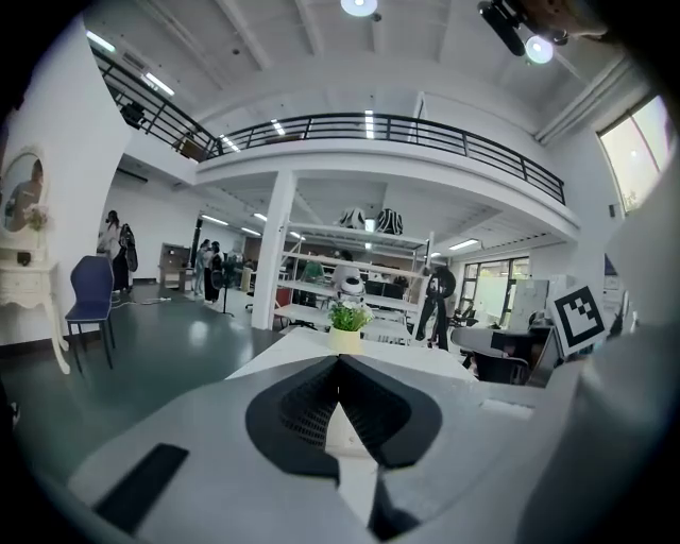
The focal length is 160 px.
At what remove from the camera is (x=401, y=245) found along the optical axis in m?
2.37

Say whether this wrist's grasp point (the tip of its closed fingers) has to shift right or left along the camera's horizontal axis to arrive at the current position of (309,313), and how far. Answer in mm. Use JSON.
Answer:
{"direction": "left", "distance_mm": 442}

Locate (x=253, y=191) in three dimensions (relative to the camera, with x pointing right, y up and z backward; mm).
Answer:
(-2074, 2007, -3421)

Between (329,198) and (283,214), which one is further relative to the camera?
(329,198)

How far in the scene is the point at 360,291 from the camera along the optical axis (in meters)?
2.04

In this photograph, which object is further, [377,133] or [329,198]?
[329,198]

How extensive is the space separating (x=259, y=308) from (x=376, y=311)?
181.4 centimetres

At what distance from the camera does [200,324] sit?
1.82m

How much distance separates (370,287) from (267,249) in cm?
173.5

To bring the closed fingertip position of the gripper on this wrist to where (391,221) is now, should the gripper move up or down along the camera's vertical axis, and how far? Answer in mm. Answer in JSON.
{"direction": "up", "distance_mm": 707}

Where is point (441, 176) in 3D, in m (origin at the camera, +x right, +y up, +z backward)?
(1.316, 1.228, -1.645)

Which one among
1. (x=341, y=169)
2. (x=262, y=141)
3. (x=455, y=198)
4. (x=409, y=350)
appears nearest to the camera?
(x=409, y=350)

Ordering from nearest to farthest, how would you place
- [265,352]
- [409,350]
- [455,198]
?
[265,352] → [409,350] → [455,198]

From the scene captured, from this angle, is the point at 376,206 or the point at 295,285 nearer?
the point at 295,285

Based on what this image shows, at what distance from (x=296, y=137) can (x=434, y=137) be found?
7.597 ft

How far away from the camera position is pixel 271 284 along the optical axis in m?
2.13

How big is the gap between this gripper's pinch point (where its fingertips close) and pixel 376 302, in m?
1.90

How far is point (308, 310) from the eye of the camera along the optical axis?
2569 millimetres

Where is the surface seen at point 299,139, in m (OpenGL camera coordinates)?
(-0.676, 2.338, -2.278)

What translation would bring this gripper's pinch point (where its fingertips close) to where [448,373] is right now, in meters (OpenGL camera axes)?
(0.364, -0.283, -0.311)

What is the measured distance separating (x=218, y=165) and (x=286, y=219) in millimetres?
2004

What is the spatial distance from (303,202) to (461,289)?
5.86 m

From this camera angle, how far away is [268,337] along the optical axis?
2.02m

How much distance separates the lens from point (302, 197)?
351.5 cm

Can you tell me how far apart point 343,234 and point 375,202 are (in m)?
1.51

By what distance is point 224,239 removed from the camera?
5.05 meters

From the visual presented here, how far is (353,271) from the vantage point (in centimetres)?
240.5
